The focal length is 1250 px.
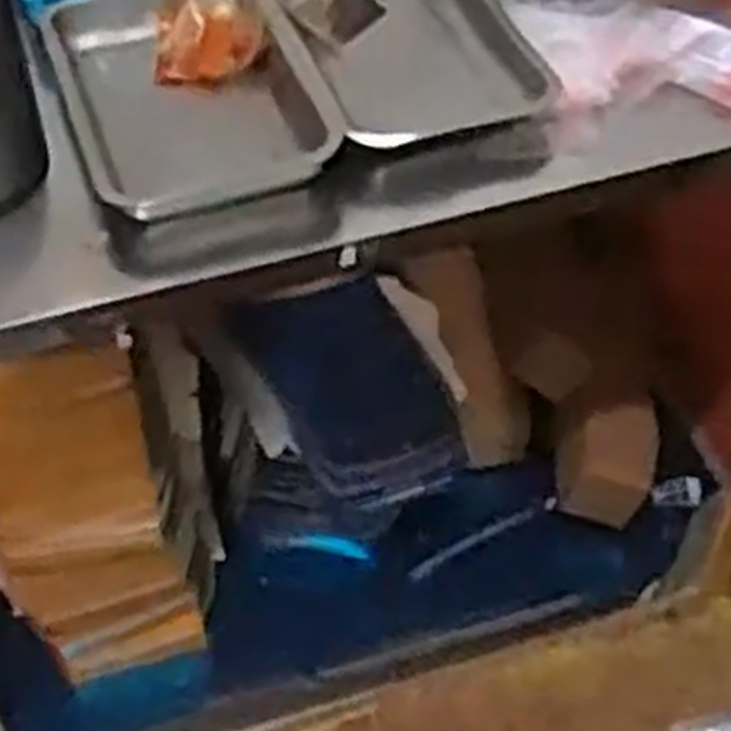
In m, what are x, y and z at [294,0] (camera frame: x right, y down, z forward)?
(-0.068, -0.345, 1.213)

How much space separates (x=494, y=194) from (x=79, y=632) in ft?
2.335

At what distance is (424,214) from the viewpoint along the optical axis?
1.137 m

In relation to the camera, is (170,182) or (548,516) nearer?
(170,182)

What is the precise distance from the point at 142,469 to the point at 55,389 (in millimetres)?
124

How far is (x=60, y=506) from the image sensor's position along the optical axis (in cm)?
132.9

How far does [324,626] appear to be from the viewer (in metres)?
1.667

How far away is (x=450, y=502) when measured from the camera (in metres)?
1.630

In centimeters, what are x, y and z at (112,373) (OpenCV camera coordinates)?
(-25.9, 0.9, 128.2)

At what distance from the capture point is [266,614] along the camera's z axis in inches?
65.58

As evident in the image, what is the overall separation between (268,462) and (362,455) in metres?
0.130

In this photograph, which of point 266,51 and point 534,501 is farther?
point 534,501

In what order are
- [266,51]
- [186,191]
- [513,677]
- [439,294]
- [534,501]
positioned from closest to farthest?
[513,677], [186,191], [266,51], [534,501], [439,294]

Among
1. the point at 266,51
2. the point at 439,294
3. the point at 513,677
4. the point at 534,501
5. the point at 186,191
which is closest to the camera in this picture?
the point at 513,677

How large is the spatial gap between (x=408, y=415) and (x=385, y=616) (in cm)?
28.2

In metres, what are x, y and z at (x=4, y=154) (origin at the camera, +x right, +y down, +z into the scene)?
(-0.336, -0.195, 1.172)

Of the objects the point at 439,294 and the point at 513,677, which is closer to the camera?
the point at 513,677

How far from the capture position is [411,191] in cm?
112.0

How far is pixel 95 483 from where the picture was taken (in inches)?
52.02

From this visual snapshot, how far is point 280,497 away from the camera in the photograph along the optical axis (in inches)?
65.23

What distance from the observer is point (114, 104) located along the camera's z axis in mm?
1160

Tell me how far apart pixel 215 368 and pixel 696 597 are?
0.923m

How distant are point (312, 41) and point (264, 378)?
1.824 ft
